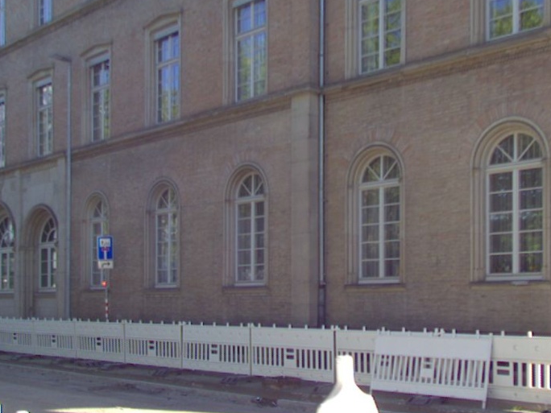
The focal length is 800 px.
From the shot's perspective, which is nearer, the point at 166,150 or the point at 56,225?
the point at 166,150

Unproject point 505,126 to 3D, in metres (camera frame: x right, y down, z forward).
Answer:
(4.09, -1.35, 14.69)

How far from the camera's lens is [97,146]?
921 inches

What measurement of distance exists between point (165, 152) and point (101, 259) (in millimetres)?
3397

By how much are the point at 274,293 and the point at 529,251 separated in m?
5.78

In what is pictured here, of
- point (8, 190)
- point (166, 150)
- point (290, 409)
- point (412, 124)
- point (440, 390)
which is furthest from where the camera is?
point (8, 190)

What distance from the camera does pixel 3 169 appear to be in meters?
28.2

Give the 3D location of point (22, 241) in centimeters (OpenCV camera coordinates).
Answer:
(-841, 111, 2650)

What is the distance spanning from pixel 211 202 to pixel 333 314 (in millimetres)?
4597

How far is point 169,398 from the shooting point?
14.7m

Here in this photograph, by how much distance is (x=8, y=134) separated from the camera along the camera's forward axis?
27.8 m

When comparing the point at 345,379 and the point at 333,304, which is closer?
the point at 345,379

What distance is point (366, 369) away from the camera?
13377 millimetres

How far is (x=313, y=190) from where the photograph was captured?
57.4 ft

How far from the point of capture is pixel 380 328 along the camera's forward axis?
16208 millimetres

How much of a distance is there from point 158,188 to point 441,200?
8.70 meters

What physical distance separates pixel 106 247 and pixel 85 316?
2906 millimetres

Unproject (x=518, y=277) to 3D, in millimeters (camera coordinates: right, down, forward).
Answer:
(4336, 1241, 14461)

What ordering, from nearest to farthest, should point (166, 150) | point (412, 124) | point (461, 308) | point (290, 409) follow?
point (290, 409)
point (461, 308)
point (412, 124)
point (166, 150)

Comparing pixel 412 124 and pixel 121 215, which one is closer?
pixel 412 124

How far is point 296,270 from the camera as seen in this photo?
1744 centimetres

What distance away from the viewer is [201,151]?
796 inches

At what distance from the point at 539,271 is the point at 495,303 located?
91 centimetres
